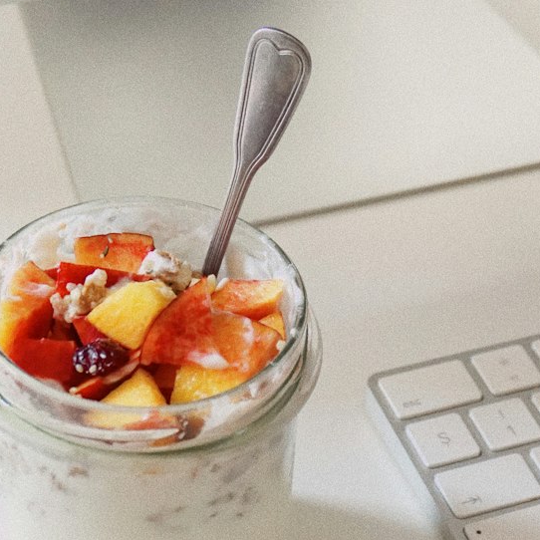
Along the camera's viewing axis, the monitor stand is 773mm out.
